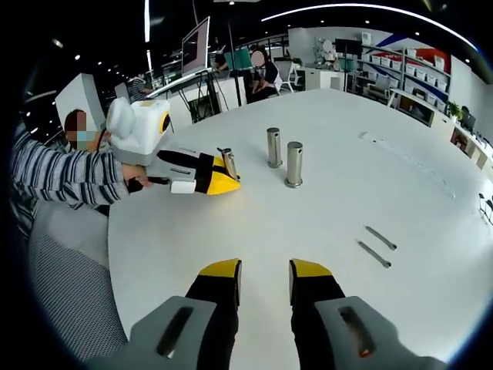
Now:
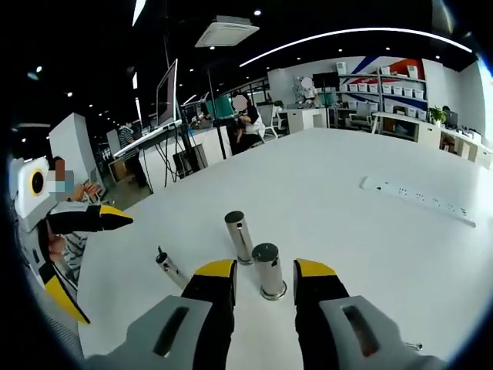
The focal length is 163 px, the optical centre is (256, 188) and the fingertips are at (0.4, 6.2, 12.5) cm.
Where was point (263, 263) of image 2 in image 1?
[293, 151]
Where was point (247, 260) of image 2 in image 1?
[276, 166]
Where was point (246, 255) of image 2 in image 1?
[276, 161]
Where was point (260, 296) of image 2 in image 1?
[284, 185]
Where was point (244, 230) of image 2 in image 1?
[278, 141]
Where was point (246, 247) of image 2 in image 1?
[277, 154]
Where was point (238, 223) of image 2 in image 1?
[275, 133]
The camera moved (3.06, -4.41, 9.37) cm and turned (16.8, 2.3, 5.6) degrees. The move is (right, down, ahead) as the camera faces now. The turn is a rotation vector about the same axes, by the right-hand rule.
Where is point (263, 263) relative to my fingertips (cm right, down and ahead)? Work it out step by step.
Match in image 1: (293, 151)
Lens distortion: too large to triangulate
Depth ≈ 10.4 cm
Right of the camera ≈ 0.5 cm
Down from the camera ≈ 5.1 cm
Offset = (right, down, depth) - fingertips = (0.5, 5.1, 10.4) - (0.4, 6.2, 12.5) = (0.1, -1.1, -2.1) cm
Between the fingers? maybe
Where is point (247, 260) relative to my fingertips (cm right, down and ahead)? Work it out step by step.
Match in image 1: (276, 166)
Lens distortion: too large to triangulate
Depth ≈ 17.1 cm
Right of the camera ≈ -1.0 cm
Down from the camera ≈ 8.1 cm
Offset = (right, down, depth) - fingertips = (-1.0, 8.1, 17.1) - (0.4, 6.2, 12.5) = (-1.4, 1.9, 4.6) cm
Between the fingers? no
